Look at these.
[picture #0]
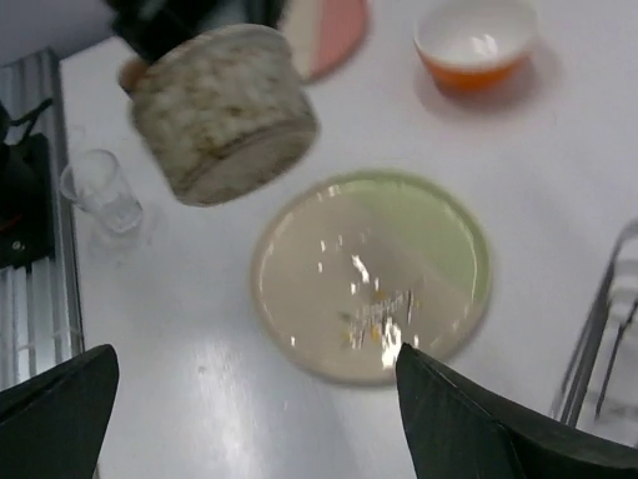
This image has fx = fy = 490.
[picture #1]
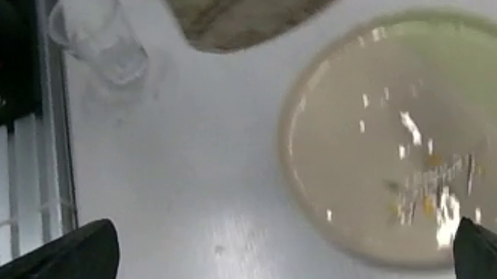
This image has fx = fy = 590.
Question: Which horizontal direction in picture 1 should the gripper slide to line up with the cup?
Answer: left

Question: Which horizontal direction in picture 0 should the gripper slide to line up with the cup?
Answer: left

